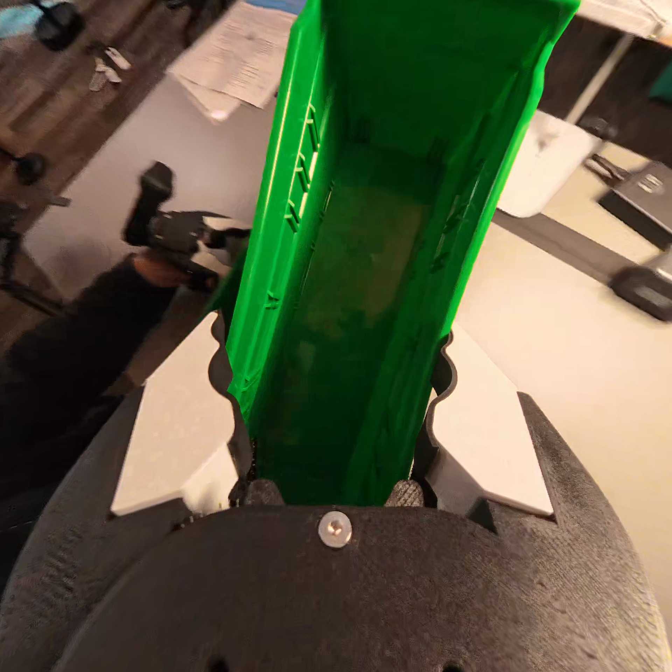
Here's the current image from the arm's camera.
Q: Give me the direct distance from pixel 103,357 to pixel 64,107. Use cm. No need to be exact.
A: 283 centimeters.
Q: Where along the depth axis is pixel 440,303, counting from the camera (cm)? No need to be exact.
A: 13 centimeters.
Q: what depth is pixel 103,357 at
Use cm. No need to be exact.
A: 45 centimeters.
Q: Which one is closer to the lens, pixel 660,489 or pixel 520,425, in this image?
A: Pixel 520,425.
